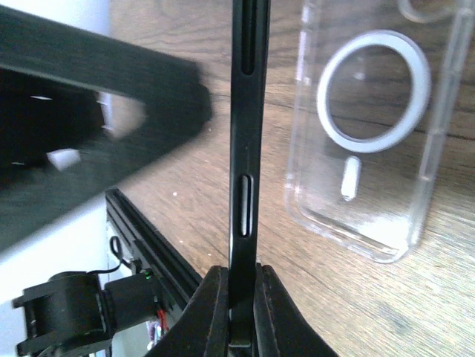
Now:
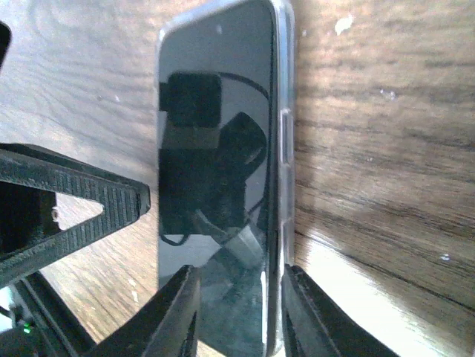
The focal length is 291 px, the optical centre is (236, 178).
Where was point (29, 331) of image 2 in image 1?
[149, 278]
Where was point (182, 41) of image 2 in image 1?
out of view
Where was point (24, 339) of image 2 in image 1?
[145, 285]
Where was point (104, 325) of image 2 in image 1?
hidden
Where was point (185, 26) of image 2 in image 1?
out of view
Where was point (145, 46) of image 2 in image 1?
out of view
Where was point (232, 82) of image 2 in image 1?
out of view
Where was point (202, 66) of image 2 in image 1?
out of view
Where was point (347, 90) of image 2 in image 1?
out of view
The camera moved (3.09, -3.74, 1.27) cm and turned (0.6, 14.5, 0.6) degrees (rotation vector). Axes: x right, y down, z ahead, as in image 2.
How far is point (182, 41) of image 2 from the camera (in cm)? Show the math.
Match in image 1: out of view, so can't triangulate
Estimated depth ≈ 13.2 cm
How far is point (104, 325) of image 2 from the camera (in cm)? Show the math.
Match in image 1: hidden, so can't triangulate
Estimated depth ≈ 24.4 cm
